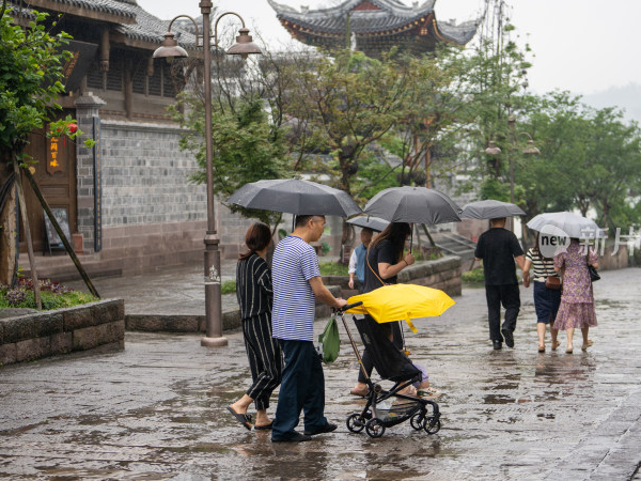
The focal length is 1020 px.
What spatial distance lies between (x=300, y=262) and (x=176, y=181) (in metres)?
21.3

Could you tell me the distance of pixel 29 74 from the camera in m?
12.3

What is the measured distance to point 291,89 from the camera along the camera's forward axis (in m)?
22.2

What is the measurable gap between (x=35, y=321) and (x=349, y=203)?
522 centimetres

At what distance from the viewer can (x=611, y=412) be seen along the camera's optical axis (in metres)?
8.29

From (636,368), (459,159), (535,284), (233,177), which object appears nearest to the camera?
(636,368)

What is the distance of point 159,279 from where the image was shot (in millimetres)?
23374

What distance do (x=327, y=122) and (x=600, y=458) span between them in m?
16.6

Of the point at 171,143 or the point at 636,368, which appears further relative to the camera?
the point at 171,143

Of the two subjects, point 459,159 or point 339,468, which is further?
point 459,159

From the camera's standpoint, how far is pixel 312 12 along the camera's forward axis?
152 feet

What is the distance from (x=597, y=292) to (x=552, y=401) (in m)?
19.1

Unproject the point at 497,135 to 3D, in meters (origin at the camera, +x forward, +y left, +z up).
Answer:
(33.95, -5.91, 3.52)

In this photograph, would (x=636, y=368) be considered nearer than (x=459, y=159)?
Yes

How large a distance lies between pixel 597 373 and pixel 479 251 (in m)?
2.71

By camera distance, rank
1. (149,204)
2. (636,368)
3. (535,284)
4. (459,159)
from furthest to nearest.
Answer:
(459,159) > (149,204) > (535,284) > (636,368)

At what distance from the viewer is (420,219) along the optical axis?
892cm

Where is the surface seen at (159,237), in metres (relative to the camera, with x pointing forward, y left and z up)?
(27.19, 4.26, 0.07)

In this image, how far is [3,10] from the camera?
11869 mm

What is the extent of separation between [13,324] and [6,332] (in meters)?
0.13

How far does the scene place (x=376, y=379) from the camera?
33.8 ft

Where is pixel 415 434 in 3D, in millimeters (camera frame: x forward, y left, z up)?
(7601, -706, -1448)

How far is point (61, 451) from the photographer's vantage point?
6.99 meters
